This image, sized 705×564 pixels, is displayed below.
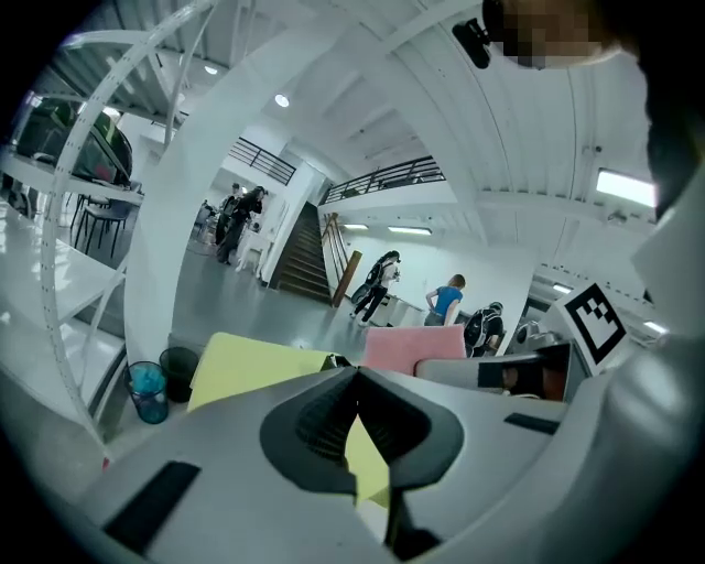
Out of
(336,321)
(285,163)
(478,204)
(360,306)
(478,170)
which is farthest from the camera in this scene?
(285,163)

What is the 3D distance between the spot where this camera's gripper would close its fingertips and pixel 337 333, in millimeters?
2287

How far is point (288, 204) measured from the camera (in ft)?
9.877

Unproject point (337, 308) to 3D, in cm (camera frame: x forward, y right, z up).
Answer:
(342.8, -36.7, -49.6)

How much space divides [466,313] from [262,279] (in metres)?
3.609

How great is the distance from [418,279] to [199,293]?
12.324 ft

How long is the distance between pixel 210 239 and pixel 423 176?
4875mm

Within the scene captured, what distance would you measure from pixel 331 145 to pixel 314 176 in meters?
4.102

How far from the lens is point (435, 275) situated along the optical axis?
333.6 centimetres

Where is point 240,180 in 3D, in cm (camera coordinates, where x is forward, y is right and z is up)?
(436.3, -378.8, 348.2)

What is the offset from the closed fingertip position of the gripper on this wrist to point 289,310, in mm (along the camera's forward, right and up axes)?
(2131, -935, -297)

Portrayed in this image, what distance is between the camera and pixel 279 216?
3.176 metres

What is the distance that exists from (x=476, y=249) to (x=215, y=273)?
4.553 metres

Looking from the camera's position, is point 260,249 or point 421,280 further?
point 421,280

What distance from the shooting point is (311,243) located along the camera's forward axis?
4.348 m

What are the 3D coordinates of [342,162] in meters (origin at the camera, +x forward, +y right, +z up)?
(5.544, -0.507, 4.692)

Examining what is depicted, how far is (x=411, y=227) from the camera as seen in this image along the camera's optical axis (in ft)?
11.035

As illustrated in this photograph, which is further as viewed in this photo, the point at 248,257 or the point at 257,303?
the point at 248,257

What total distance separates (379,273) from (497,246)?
7.709 feet

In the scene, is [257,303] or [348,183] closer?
[257,303]

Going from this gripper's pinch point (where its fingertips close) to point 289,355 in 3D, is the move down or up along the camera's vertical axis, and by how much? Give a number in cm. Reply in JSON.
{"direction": "down", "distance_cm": 24.4}

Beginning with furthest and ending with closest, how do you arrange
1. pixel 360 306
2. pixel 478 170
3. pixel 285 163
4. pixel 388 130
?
pixel 285 163
pixel 388 130
pixel 360 306
pixel 478 170

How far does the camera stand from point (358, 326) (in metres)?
2.967

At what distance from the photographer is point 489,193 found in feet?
5.610

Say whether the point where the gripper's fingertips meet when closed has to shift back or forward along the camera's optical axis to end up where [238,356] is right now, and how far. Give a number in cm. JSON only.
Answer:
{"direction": "forward", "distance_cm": 38.4}

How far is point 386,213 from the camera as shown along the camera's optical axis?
12.305ft

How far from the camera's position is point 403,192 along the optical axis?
2.910 metres
